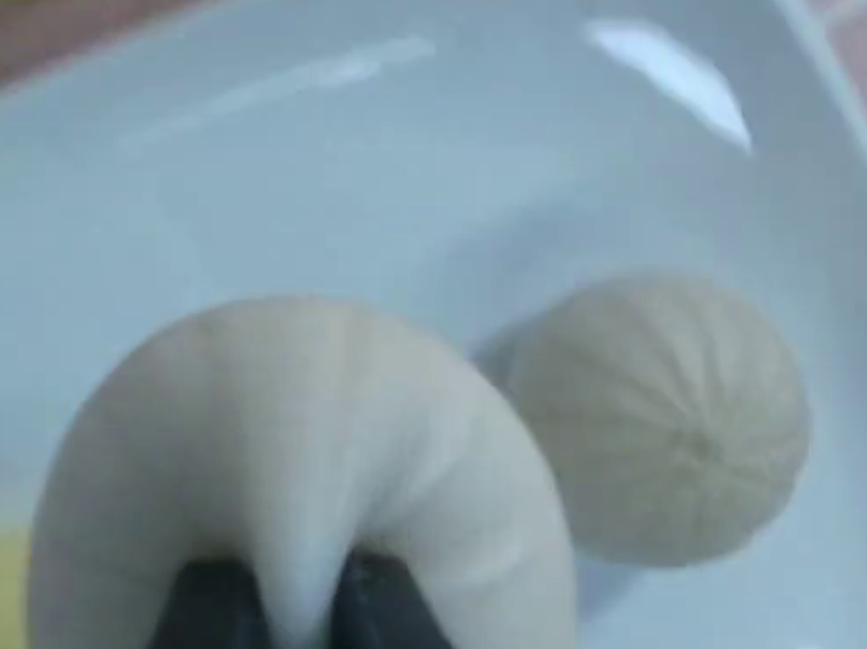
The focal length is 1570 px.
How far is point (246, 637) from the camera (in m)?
0.10
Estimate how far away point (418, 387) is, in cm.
11.1
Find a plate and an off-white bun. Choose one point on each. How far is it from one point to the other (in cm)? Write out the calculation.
Plate: pixel (517, 110), depth ≈ 28.2 cm
Off-white bun: pixel (293, 435), depth ≈ 10.5 cm
Difference in the image plane ≈ 6.2 cm
Depth difference = 28.2 - 10.5 = 17.7 cm
Total distance = √(difference in the image plane² + depth difference²) = √(6.2² + 17.7²) = 18.8 cm
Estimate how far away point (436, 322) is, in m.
0.28
